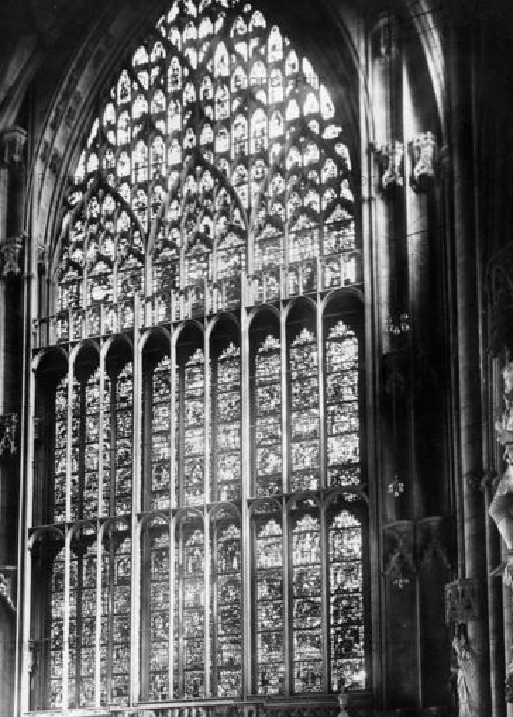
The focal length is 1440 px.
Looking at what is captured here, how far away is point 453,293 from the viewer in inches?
863

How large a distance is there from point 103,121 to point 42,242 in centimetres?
274

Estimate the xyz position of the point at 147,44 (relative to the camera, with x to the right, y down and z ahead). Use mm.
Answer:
(-2104, -6043, 27932)

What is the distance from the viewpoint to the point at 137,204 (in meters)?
27.0

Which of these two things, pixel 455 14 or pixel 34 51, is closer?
pixel 455 14

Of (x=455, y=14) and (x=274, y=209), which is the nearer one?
(x=455, y=14)

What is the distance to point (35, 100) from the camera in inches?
1084

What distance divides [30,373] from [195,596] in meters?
5.26

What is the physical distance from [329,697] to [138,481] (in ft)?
17.4

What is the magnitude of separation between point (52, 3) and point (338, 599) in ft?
42.0

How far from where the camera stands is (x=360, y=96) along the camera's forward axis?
24.6 metres

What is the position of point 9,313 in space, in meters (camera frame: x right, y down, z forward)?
(-4.55, -0.83, 26.48)

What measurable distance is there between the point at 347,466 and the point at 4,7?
37.1 feet

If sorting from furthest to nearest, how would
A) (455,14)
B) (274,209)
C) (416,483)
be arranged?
1. (274,209)
2. (416,483)
3. (455,14)

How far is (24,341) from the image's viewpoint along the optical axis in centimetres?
2617

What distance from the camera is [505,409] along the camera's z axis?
1283 cm

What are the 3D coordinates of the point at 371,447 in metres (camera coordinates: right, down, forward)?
(1.81, 1.40, 22.66)

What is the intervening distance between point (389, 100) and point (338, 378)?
4727 millimetres

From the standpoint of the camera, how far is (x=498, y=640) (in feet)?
51.0

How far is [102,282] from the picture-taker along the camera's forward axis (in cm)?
2680

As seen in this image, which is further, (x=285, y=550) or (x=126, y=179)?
(x=126, y=179)

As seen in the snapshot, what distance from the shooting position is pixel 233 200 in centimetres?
2619

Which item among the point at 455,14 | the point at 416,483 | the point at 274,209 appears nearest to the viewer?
the point at 455,14
